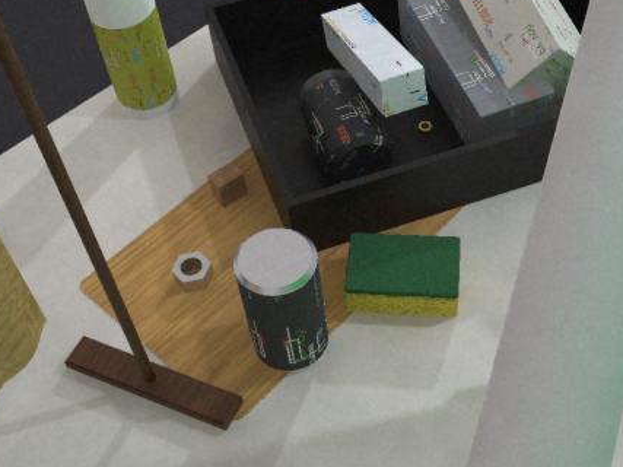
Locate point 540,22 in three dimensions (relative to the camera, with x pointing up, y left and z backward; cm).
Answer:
(19.5, -21.2, -87.7)

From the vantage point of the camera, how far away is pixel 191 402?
787 mm

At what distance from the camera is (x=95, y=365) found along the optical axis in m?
0.82

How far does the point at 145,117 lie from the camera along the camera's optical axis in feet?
3.34

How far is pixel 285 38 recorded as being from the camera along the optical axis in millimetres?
1068

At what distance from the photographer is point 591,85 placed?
356mm

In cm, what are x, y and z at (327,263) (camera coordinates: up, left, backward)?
(-2.8, -1.5, -87.9)

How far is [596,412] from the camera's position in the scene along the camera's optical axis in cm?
30.1

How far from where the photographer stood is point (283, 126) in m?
0.99

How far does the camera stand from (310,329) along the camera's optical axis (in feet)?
2.52

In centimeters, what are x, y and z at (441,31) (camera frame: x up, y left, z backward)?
(20.2, -13.0, -94.9)

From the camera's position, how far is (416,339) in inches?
32.30
